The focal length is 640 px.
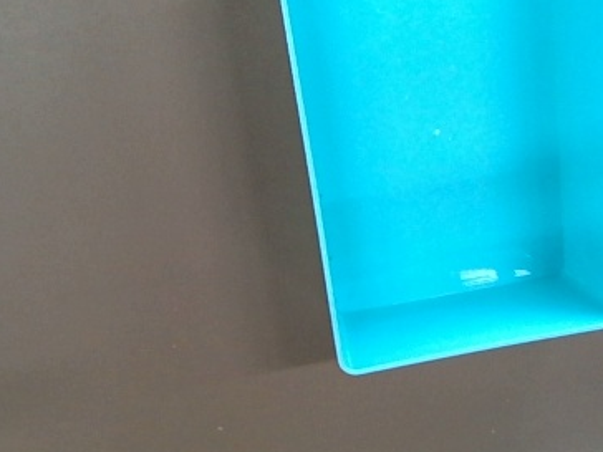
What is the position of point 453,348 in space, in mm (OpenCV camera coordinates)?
(119, 97, 503)

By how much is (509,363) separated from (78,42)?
1.577ft

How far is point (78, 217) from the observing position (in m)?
0.55

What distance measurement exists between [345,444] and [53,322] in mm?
299

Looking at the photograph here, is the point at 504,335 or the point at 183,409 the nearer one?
the point at 504,335

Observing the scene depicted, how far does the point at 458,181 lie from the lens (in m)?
0.57

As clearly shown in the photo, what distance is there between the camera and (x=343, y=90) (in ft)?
1.79

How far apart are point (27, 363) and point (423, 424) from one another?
14.91 inches

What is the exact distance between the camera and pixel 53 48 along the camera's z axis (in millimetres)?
519

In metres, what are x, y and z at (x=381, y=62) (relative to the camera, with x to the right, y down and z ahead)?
(0.067, -0.136, 0.542)

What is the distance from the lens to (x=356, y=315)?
0.59m

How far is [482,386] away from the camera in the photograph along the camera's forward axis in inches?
24.23

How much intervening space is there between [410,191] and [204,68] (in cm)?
20.4

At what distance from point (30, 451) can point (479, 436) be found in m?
0.44

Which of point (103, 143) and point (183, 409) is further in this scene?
point (183, 409)

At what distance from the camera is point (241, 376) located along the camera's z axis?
0.59 metres

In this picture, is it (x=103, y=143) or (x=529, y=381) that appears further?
(x=529, y=381)

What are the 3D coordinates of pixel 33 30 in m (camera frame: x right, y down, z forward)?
(-0.215, -0.157, 0.515)

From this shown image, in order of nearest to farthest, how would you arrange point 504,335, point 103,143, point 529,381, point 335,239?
point 504,335 → point 103,143 → point 335,239 → point 529,381

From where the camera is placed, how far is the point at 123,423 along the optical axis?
1.954 ft

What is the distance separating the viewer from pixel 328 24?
1.746 ft

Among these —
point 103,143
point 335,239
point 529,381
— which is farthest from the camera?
point 529,381

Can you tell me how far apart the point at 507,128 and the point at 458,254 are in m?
0.12
